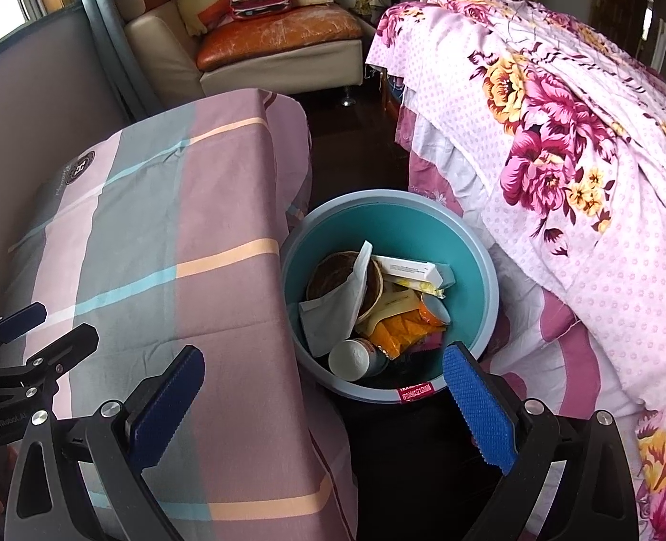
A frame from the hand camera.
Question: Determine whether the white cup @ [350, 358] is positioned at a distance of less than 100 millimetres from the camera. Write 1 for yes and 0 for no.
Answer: 0

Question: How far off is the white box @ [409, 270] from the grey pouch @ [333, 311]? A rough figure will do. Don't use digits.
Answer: One hundred one millimetres.

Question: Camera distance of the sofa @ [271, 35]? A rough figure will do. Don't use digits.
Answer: Eight hundred nine millimetres.

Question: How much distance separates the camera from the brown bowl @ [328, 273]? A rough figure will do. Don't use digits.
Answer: Three hundred eighty-eight millimetres.

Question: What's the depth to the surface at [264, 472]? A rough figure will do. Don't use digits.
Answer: One hundred sixty-five millimetres.

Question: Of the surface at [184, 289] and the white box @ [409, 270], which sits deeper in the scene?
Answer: The white box @ [409, 270].

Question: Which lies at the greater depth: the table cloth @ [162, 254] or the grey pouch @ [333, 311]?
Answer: The grey pouch.

